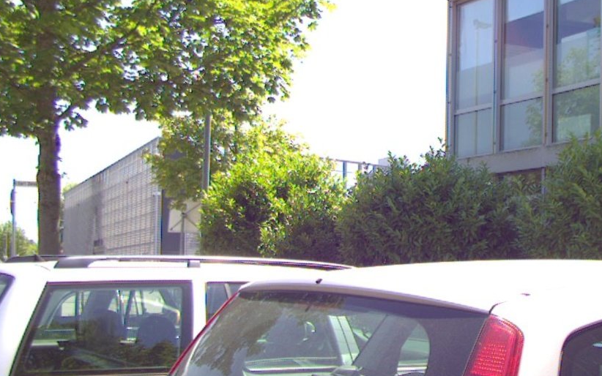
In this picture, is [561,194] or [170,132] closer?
[561,194]

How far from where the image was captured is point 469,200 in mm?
9523

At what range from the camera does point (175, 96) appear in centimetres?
1204

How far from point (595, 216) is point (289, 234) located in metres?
5.48

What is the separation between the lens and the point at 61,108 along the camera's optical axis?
391 inches

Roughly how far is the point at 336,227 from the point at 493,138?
4728 millimetres

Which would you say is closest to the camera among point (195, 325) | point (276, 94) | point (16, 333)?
point (195, 325)

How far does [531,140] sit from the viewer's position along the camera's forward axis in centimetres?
1314

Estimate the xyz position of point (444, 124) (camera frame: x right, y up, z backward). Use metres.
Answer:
(2.99, 1.26, -14.86)

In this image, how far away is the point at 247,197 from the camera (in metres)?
13.5

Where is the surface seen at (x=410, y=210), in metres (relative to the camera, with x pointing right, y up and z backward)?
(1.49, -0.29, -9.70)

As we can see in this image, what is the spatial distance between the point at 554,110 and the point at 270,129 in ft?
31.4

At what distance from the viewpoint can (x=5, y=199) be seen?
18.2 meters

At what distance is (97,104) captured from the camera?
1303 centimetres

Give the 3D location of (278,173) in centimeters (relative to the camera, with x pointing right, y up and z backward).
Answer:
(-39, 25, -1391)

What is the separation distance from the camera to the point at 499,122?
1385 cm

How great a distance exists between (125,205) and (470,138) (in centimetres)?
3973

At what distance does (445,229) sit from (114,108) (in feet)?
19.3

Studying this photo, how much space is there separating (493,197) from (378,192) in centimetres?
167

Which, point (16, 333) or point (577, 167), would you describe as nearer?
point (16, 333)

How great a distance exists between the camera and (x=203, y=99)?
1047cm

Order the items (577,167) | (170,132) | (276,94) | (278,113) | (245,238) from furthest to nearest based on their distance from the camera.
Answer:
1. (278,113)
2. (170,132)
3. (245,238)
4. (276,94)
5. (577,167)

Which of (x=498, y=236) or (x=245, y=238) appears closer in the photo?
(x=498, y=236)
